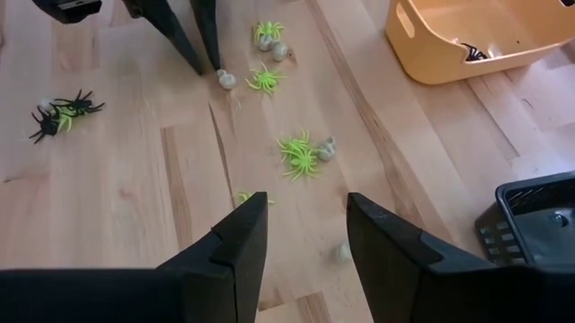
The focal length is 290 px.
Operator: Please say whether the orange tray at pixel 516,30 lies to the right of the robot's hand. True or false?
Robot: true
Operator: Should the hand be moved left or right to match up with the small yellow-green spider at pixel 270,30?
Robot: left
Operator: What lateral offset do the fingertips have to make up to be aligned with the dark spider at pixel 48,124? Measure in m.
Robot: left by 0.206 m
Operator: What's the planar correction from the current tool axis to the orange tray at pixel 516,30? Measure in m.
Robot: right by 0.213 m and up by 0.074 m
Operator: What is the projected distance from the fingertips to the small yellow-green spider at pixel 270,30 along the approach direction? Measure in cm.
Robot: 21.1 cm
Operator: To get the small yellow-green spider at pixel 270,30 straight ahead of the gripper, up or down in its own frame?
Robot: up
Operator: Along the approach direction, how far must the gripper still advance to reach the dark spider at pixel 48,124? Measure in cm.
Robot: 13.6 cm
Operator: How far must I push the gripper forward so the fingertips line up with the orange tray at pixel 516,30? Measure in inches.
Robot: 8.3 in
